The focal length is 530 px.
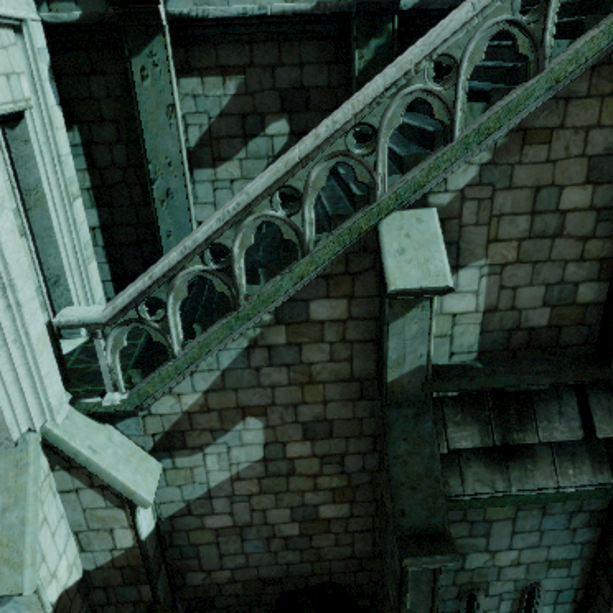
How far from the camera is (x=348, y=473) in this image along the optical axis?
8262mm

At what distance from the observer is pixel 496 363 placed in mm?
7429

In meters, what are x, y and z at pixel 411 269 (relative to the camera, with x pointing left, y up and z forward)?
(-1.21, 0.43, 6.09)

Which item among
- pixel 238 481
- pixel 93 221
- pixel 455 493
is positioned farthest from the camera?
pixel 93 221

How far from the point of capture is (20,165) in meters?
7.52

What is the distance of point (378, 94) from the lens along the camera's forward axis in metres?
5.70

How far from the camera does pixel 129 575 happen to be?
794 cm

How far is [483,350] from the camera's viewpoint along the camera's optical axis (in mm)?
7443

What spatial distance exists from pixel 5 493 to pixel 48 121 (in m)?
5.00

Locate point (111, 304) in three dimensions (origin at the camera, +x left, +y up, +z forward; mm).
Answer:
(2471, 33, 6696)

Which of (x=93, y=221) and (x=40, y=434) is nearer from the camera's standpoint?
(x=40, y=434)

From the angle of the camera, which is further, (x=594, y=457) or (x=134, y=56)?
(x=134, y=56)

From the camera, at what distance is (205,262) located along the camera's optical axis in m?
6.57

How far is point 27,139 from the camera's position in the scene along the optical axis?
7.37m

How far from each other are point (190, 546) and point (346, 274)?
537 cm

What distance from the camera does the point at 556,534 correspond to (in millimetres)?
7685

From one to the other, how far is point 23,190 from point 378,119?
521cm

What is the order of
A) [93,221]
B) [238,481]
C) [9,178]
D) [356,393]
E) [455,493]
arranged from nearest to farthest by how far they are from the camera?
[9,178]
[455,493]
[356,393]
[238,481]
[93,221]

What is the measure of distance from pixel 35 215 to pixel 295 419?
4.89 m

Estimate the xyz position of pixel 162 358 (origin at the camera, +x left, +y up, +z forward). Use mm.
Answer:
(1974, -710, 7242)

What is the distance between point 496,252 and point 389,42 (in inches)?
140

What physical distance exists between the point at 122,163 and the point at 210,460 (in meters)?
4.88
